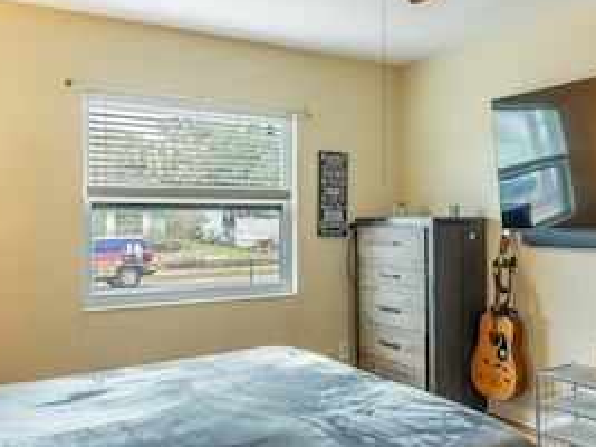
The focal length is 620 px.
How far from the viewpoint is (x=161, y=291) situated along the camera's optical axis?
4177 mm

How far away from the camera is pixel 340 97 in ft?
15.3

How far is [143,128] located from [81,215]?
2.11 ft

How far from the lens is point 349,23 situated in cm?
379

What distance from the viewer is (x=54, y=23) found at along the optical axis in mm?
3844

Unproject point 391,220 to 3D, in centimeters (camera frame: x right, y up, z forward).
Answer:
(65, 2, 412)

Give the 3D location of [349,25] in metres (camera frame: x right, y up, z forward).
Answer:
(0.34, 1.23, 3.84)

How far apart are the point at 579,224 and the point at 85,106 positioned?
2.93 metres

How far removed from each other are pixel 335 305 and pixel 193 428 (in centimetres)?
244

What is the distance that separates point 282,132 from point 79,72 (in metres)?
1.31

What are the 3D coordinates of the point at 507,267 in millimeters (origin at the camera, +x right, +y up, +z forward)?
(1349, -279, 3767)

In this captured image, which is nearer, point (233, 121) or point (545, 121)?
point (545, 121)

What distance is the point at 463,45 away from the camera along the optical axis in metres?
4.15

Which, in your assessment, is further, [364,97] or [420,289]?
[364,97]

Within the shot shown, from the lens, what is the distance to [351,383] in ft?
8.67

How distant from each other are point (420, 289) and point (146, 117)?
6.62 feet

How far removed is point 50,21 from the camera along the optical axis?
3.84 metres

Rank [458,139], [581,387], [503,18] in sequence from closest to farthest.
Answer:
[581,387] < [503,18] < [458,139]

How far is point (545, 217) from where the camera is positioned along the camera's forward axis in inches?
136

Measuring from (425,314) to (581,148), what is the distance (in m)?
1.39

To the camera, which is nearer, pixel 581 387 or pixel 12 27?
pixel 581 387

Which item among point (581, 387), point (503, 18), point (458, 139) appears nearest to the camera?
point (581, 387)

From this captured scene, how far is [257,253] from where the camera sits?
4459 millimetres
